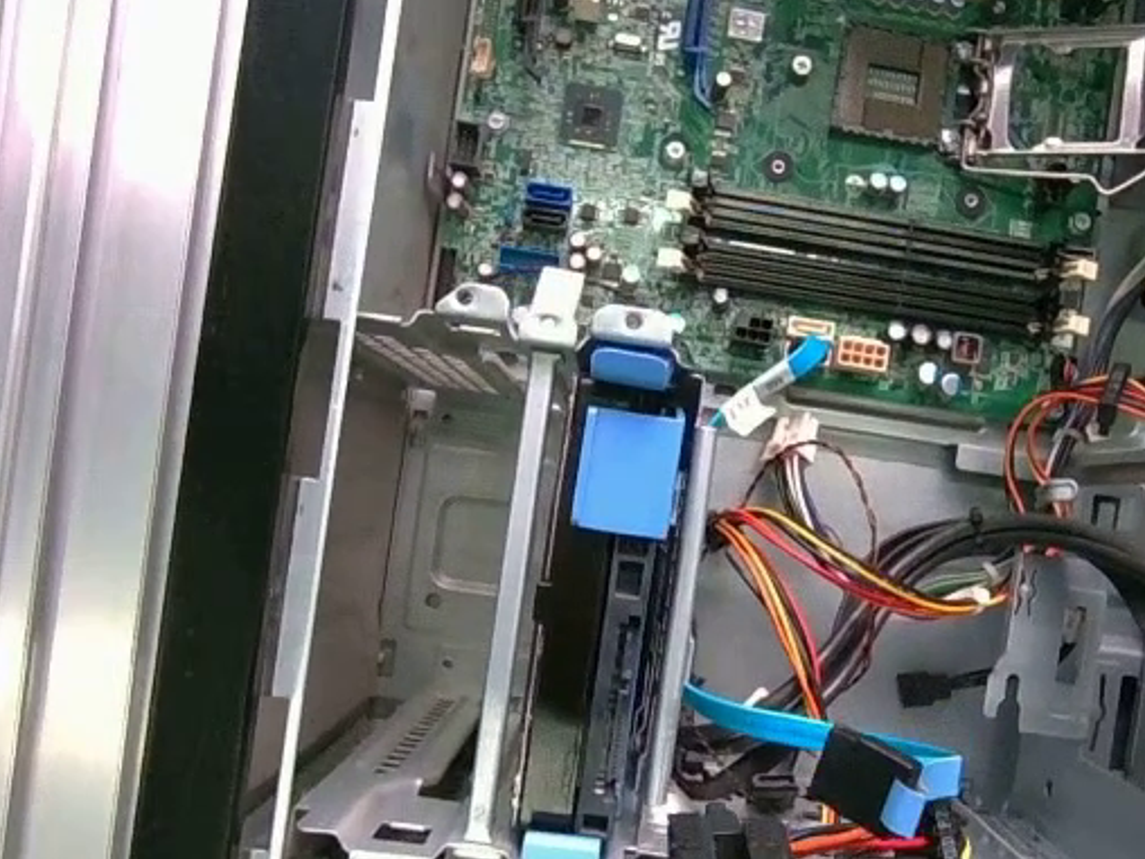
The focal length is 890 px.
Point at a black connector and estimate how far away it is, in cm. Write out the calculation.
Location: (857, 769)
Endpoints: (845, 816), (880, 743)
Span in the image = sqrt((880 - 845)^2 + (816 - 743)^2) = 81 px
Real span: about 1.4 cm
Distance from the camera = focal length * real span / span in the image = 890 * 1.4 / 81 = 15.4 cm
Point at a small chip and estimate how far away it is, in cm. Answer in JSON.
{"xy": [749, 23], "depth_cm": 33.2}
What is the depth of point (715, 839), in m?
0.140
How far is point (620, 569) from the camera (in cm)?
20.0
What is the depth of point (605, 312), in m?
0.189
